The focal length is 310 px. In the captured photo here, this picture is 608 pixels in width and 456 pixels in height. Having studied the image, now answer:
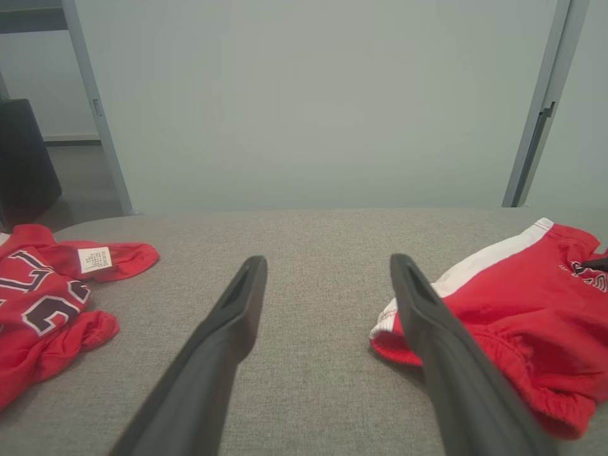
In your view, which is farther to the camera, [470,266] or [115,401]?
[470,266]

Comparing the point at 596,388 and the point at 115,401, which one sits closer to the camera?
the point at 596,388

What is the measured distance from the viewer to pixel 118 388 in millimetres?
215

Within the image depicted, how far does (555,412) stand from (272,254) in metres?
0.276

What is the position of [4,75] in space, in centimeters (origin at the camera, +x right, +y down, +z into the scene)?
(-244.8, -124.9, 266.9)

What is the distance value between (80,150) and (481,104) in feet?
9.995

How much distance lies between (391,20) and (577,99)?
477mm

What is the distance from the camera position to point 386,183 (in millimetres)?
769

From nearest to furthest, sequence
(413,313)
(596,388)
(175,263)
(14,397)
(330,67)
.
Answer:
(413,313) < (596,388) < (14,397) < (175,263) < (330,67)

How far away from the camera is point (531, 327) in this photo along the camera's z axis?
165 millimetres

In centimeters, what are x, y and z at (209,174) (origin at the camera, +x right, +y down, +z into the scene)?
(-22.4, -12.8, 77.7)

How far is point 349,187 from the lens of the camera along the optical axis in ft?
2.559

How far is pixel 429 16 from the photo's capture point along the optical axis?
60.6cm

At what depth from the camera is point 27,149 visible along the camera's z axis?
143.8 cm

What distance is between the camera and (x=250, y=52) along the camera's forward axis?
25.75 inches

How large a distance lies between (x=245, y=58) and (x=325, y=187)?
1.064ft

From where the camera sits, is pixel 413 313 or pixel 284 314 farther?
pixel 284 314

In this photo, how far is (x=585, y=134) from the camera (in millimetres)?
693

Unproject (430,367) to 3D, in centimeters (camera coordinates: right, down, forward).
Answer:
(3.0, 3.3, 7.0)

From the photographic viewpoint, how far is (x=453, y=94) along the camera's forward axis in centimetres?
66.9

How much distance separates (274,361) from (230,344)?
0.165m

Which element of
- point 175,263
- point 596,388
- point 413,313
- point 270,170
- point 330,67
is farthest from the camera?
point 270,170

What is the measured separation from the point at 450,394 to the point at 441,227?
38.0cm
